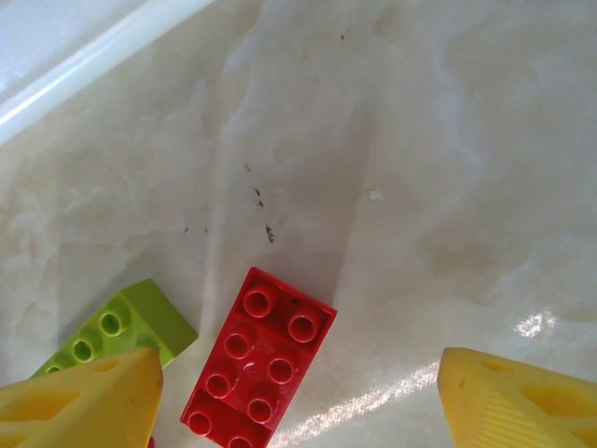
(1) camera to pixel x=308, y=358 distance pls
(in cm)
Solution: 11.8
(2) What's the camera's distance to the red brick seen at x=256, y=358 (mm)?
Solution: 120
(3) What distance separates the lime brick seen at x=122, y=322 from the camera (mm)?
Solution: 126
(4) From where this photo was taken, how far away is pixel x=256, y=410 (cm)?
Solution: 12.1
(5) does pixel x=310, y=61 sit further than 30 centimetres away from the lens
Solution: no
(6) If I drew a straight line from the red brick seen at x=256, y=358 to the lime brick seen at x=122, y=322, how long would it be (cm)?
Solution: 4.9
